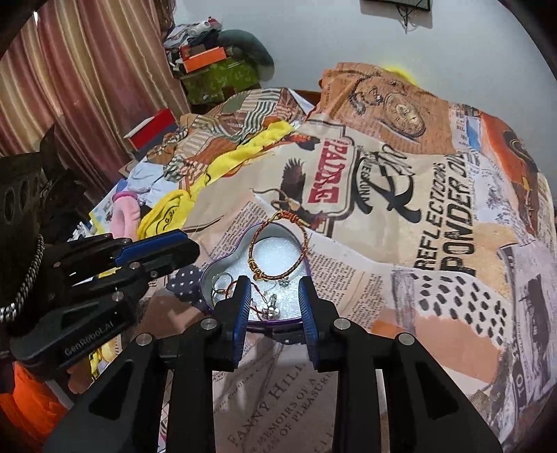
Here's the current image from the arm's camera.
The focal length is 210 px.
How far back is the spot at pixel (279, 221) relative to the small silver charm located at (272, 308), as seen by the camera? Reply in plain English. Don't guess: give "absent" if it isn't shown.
It's 0.040 m farther away.
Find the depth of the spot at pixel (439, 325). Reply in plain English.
Estimated at 0.116 m.
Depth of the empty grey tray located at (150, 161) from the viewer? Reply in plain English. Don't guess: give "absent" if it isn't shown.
absent
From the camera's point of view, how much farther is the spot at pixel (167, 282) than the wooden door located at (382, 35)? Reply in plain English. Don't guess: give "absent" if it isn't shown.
absent
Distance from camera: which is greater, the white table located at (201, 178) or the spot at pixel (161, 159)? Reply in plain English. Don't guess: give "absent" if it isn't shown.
absent
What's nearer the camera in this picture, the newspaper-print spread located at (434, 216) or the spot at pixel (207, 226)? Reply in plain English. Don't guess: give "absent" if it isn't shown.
The newspaper-print spread located at (434, 216) is closer to the camera.
